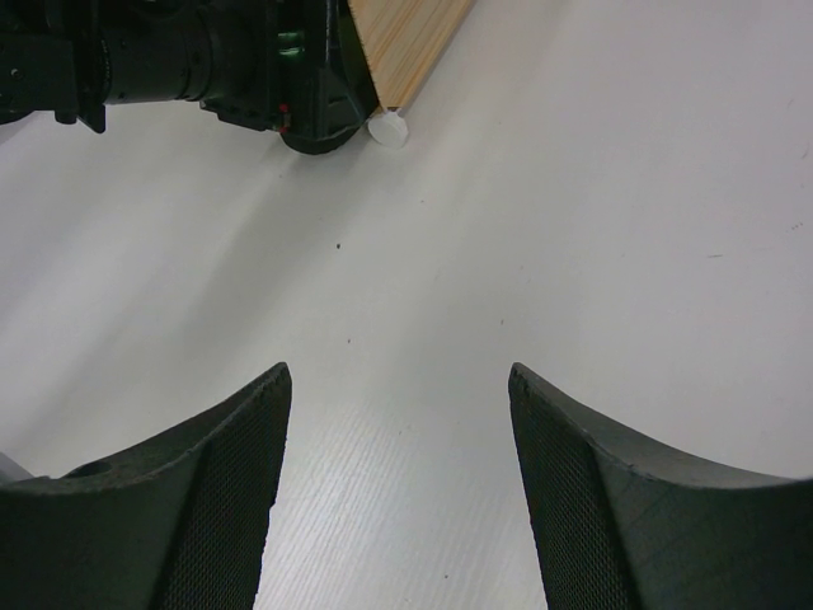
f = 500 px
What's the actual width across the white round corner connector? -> 3.4 cm
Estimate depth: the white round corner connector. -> 43.9 cm
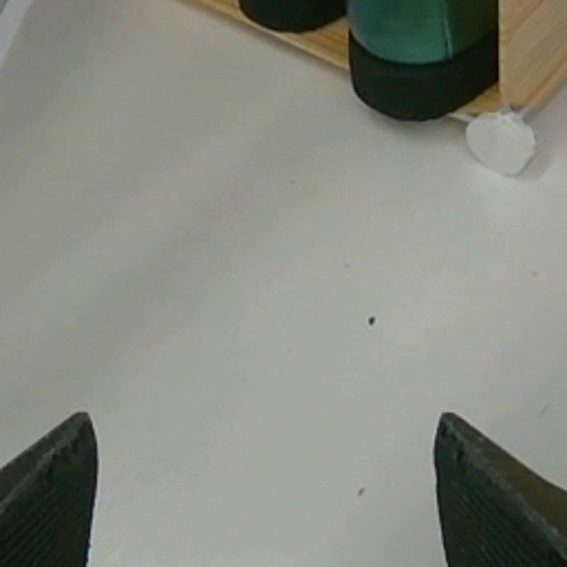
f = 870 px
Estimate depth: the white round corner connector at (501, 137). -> 43.7 cm
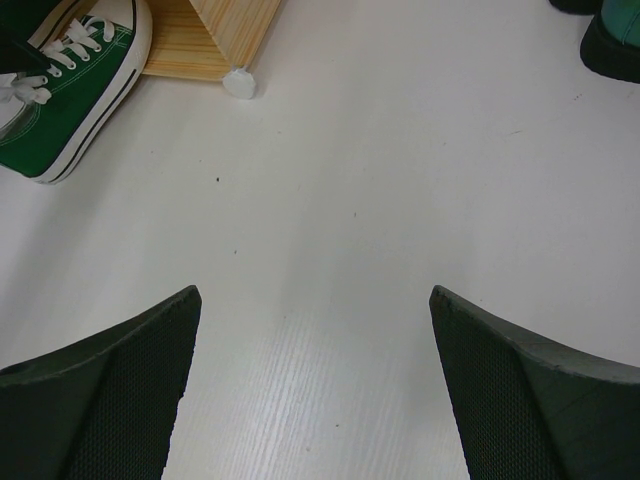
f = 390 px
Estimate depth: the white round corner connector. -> 42.3 cm
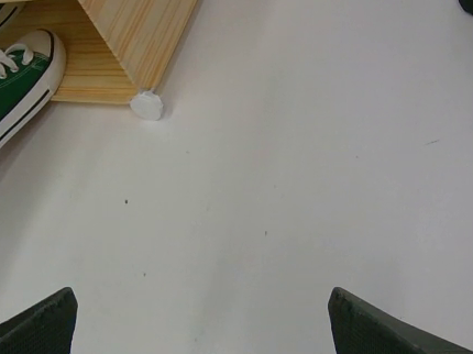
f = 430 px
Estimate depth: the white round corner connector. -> 46.6 cm
